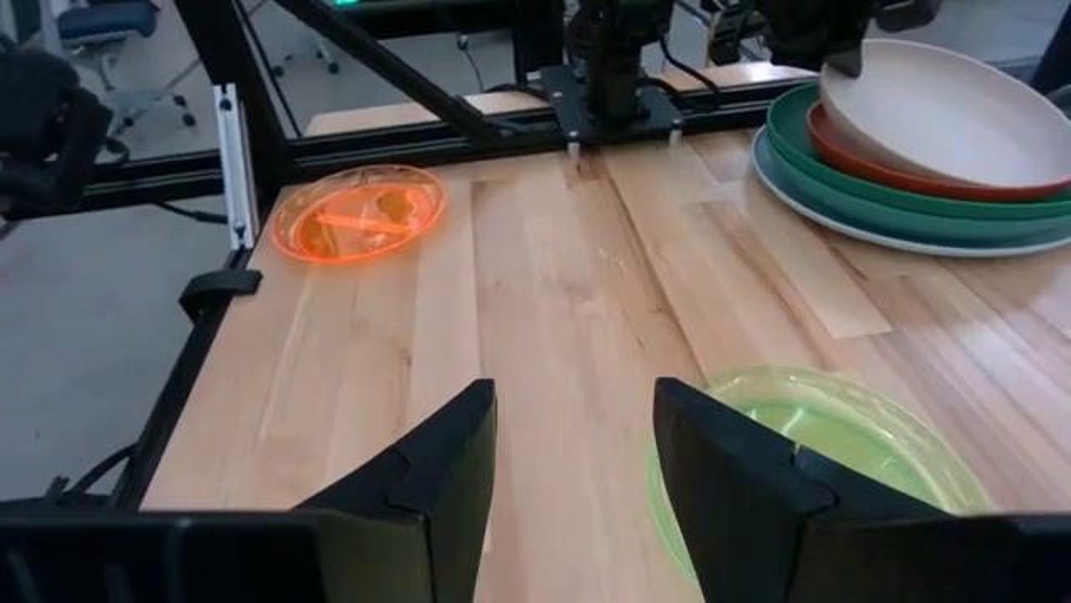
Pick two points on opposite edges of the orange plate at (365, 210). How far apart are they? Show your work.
Actual size ≈ 15.3 cm
Opposite edges: (273, 235), (444, 193)
Apparent size = √((444 − 273)² + (235 − 193)²) = 176 px
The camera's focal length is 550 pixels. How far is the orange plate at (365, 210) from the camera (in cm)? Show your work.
Distance from the camera = focal length × actual size ÷ apparent size = 550 × 15.3 ÷ 176 = 47.8 cm
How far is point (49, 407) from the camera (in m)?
1.404
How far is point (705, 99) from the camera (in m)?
0.590
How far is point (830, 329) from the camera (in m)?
0.351
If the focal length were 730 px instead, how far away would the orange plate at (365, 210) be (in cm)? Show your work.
Distance from the camera = focal length × actual size ÷ apparent size = 730 × 15.3 ÷ 176 = 63.5 cm
